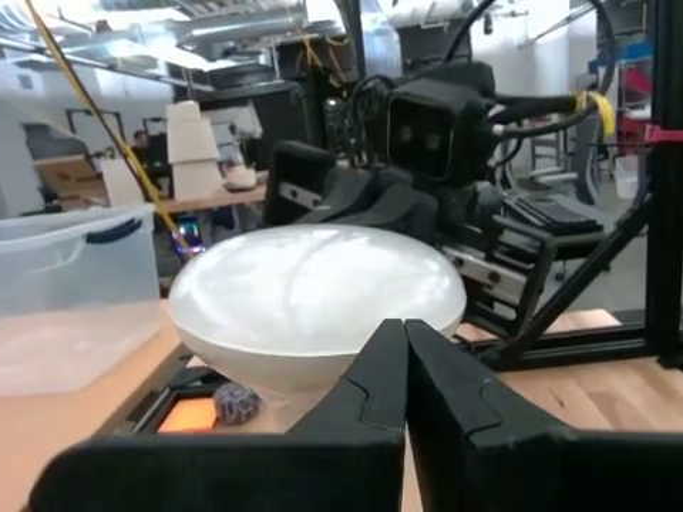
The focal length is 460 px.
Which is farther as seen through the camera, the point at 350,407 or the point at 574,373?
the point at 574,373

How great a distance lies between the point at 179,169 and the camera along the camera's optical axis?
231.5 cm

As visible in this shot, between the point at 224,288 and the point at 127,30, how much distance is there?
5706mm

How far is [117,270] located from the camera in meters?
0.836

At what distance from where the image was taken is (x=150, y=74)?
509.8 centimetres

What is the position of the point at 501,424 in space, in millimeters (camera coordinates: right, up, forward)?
(21, -22, 58)

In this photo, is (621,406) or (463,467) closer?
(463,467)

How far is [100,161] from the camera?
234.3 cm

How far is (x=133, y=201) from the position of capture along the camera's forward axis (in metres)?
2.273

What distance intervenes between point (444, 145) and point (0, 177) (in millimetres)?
6050

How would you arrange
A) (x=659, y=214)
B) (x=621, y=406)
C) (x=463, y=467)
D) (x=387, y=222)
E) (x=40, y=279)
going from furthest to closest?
(x=40, y=279)
(x=659, y=214)
(x=621, y=406)
(x=387, y=222)
(x=463, y=467)

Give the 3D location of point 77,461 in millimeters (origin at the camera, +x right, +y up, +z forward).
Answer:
(-20, -16, 36)

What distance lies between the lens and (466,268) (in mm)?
236

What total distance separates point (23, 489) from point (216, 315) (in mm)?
604

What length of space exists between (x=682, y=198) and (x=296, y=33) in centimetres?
525.4

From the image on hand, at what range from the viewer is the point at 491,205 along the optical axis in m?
0.290

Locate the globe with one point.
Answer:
(319, 307)

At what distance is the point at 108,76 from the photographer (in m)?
4.830
